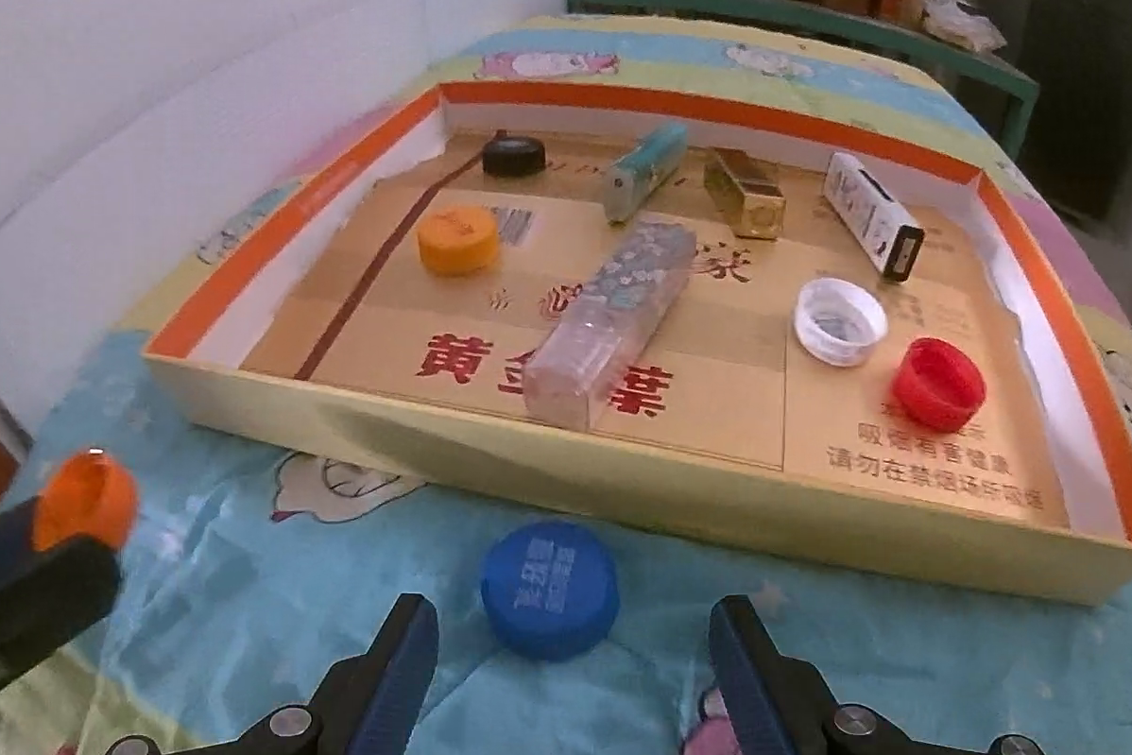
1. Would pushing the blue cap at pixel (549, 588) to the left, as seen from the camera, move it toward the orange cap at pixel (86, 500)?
yes
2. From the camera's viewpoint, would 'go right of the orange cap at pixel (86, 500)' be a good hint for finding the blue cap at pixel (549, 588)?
yes
